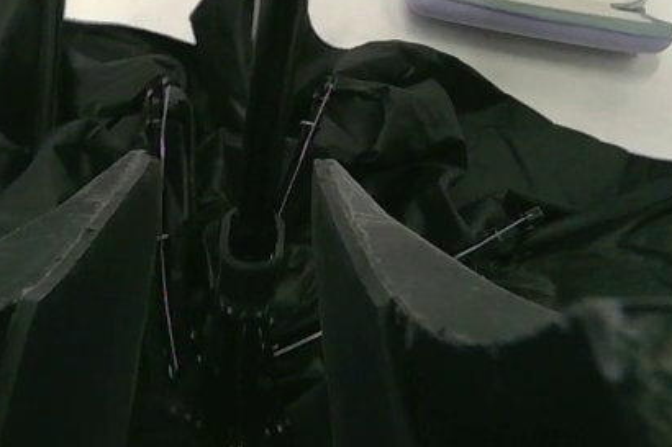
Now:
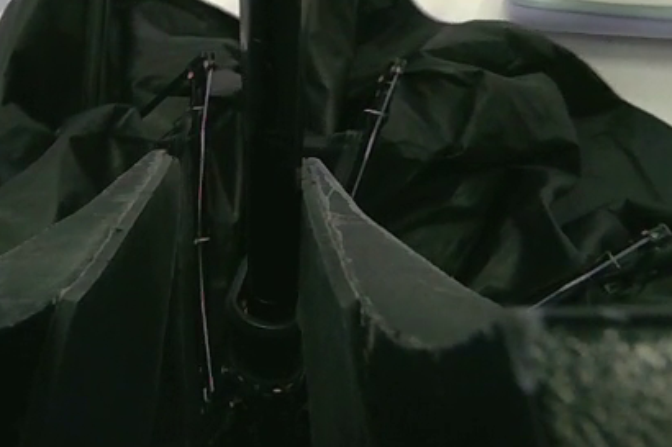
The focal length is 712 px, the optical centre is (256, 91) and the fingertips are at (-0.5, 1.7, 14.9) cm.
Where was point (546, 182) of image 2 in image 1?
[443, 173]
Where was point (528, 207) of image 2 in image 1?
[428, 191]
